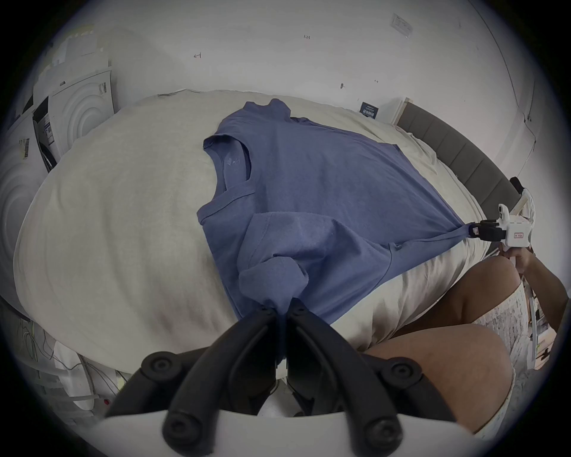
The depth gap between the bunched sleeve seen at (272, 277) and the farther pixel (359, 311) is 0.05 metres.
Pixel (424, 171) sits 0.51 metres from the camera.
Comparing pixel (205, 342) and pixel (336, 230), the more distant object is pixel (336, 230).
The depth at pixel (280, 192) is 0.23 metres.
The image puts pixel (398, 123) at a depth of 1.04 metres.
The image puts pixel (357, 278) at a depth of 0.16 metres.
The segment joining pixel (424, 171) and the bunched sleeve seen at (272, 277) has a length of 0.75 metres.
